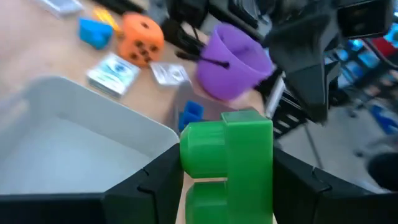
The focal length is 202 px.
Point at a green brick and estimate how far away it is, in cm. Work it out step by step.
Pixel: (228, 159)
Edge pixels: (183, 167), (272, 167)
Size in the image = 272 − 183 = 89 px
Real size ≈ 3.7 cm
Depth = focal length × real size ÷ size in the image = 202 × 3.7 ÷ 89 = 8.4 cm
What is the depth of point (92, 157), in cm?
29.0
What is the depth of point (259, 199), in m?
0.082
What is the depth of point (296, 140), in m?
2.308
